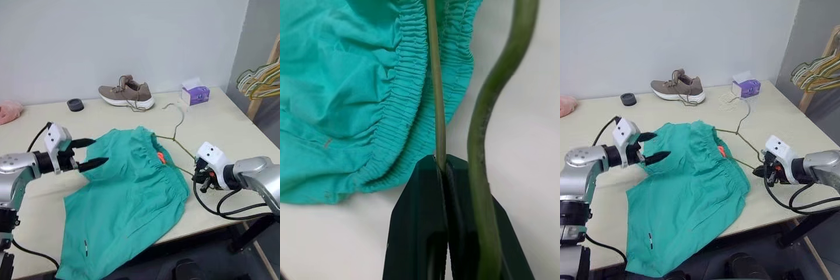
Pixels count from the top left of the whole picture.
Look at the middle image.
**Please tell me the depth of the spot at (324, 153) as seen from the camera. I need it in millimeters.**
Around 139 millimeters.

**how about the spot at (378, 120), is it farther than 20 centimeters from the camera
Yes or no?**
No.

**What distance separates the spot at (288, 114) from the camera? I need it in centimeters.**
Around 14.7 centimeters.

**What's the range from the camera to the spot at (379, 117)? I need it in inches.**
Around 4.7 inches.

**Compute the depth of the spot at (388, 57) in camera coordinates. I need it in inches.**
Around 4.7 inches.

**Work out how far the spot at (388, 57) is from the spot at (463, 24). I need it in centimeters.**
Around 4.1 centimeters.

